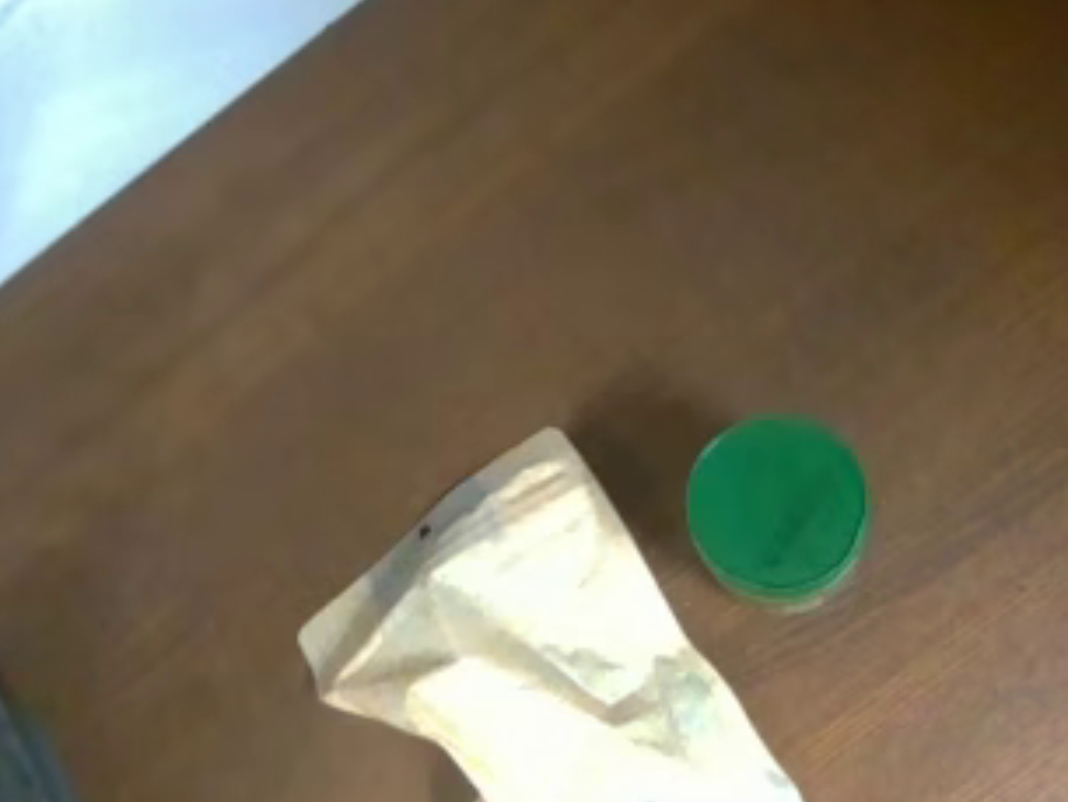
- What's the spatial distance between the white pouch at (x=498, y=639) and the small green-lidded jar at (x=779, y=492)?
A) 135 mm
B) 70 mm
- A
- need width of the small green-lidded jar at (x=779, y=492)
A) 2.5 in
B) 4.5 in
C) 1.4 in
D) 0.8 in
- A
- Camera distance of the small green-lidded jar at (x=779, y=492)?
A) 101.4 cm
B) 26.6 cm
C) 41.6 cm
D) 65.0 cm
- C
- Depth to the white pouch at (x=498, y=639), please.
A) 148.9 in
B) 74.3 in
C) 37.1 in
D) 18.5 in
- D
